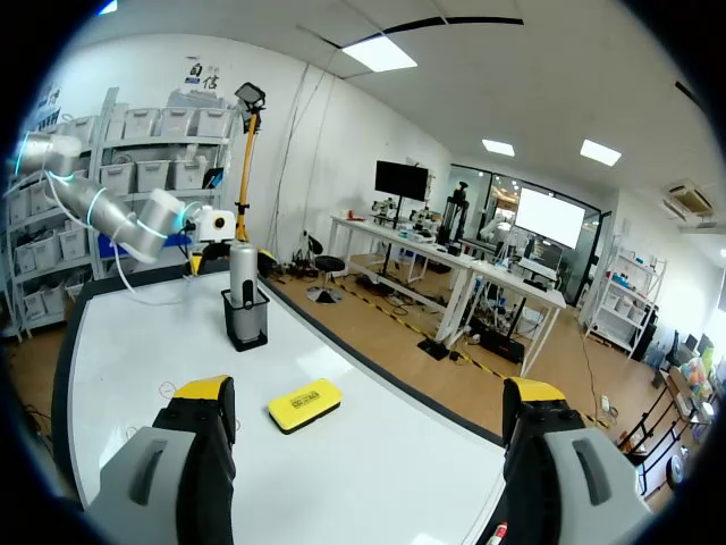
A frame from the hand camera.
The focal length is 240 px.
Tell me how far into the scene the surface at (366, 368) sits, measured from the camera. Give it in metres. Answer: 0.43m.
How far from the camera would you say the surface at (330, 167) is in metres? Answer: 2.89m.
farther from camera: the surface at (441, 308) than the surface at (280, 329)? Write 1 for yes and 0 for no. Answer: 1
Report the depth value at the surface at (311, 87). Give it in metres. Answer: 2.15m.
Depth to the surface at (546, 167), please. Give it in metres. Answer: 3.44m.
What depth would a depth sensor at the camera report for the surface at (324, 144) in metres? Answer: 2.68m.
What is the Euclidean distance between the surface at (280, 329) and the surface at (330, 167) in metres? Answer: 2.88m.
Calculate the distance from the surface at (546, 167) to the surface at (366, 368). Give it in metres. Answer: 5.24m.
